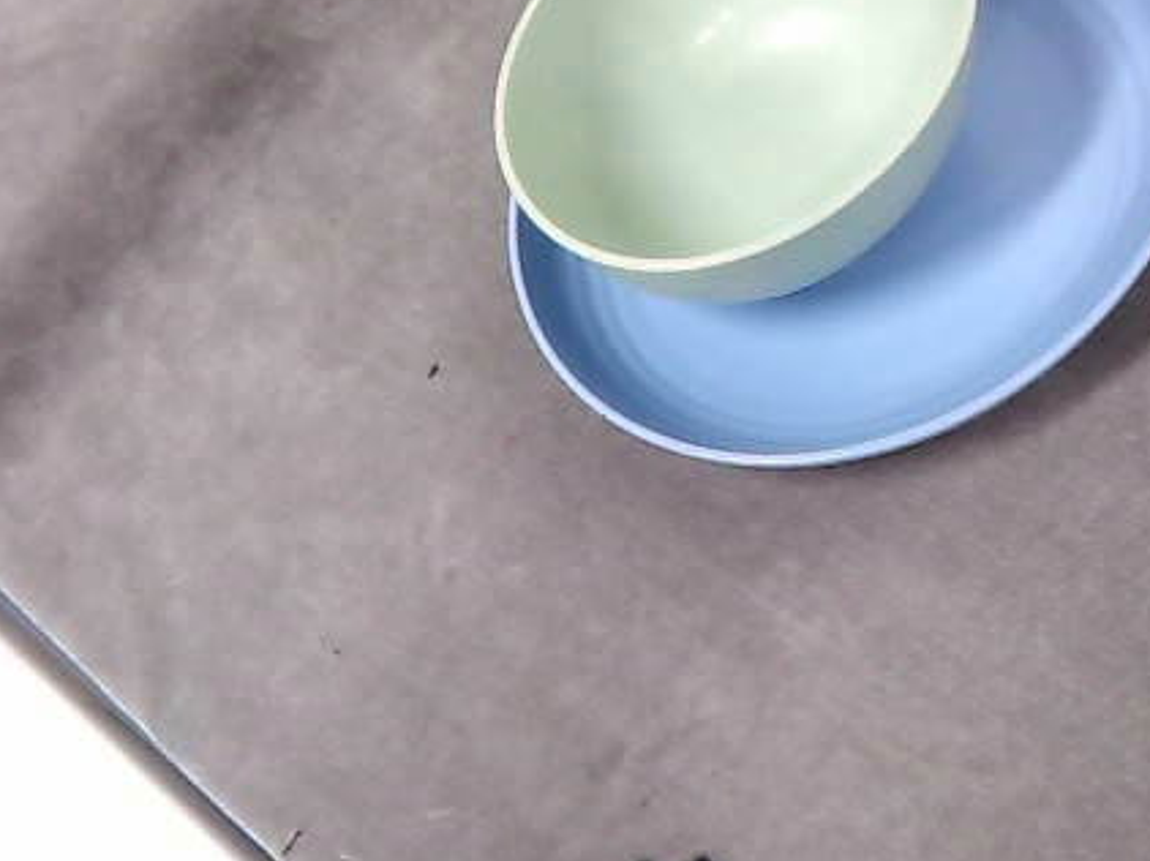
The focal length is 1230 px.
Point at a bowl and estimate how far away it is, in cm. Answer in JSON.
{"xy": [720, 121], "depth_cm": 39.0}
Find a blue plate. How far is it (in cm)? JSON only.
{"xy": [1047, 208], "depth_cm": 34.3}
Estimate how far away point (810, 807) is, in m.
0.319
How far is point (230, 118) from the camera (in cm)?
48.2
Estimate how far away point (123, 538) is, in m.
0.435
